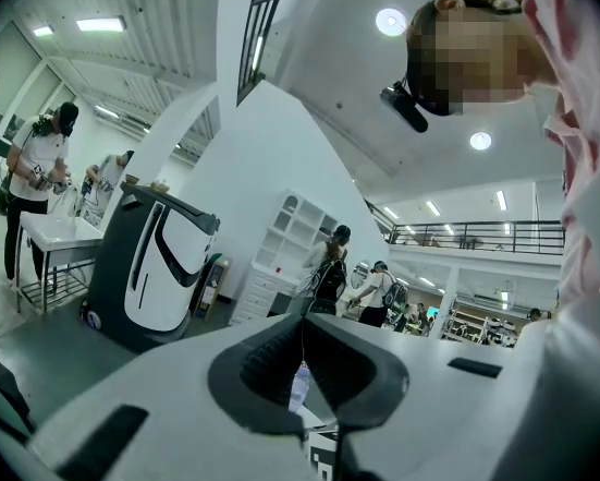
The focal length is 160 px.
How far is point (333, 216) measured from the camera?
8.461ft

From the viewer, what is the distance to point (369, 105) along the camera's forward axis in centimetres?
390.4

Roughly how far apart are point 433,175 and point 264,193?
6191 mm

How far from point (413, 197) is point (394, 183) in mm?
1042

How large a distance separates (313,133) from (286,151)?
66.1cm

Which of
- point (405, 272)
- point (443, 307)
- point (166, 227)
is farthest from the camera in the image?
point (405, 272)

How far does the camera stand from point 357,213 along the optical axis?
294.6 centimetres

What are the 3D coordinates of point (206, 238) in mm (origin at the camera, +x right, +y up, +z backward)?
(-632, 10, -1021)

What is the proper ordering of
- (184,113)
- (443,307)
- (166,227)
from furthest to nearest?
1. (443,307)
2. (184,113)
3. (166,227)

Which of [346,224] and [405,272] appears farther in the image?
[405,272]

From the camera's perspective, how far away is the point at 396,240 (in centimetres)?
603.6

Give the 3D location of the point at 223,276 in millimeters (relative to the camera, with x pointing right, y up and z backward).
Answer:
(-808, -388, -1639)

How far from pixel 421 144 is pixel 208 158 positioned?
6.128 metres

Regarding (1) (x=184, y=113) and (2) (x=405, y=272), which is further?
(2) (x=405, y=272)

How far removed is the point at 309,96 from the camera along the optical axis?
4.451m

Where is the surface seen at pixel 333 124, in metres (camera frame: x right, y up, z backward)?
(1.255, 4.263, -5.203)

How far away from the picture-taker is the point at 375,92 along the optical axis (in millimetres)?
3407

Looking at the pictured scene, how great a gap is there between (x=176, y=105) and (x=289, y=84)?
4791mm

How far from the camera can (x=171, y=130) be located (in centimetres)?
106.4

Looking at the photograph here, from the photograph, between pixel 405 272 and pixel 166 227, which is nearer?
pixel 166 227

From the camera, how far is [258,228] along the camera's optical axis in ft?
7.460

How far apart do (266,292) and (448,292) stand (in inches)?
165.19

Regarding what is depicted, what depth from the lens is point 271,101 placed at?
225.8cm
